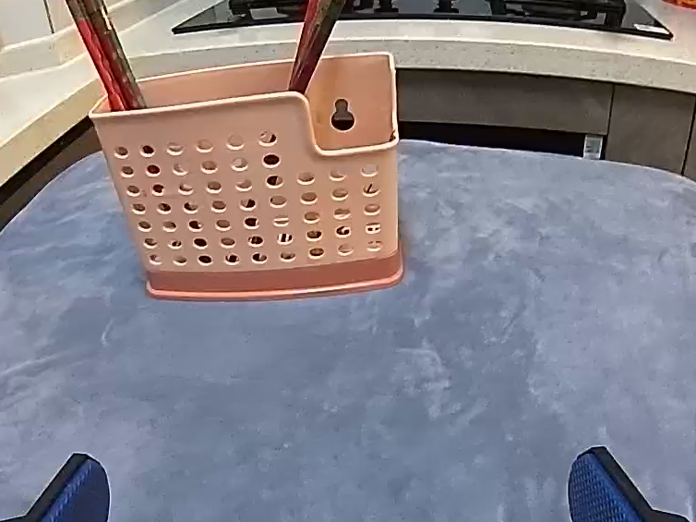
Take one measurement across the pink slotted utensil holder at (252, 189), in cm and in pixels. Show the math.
Actual span ≈ 16.1 cm
Opposite edges: (240, 65), (260, 298)
Span in the image = √((260 - 240)² + (298 - 65)²) = 234 px
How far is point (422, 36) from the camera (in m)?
0.667
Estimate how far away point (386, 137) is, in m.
0.357
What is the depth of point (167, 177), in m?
0.339
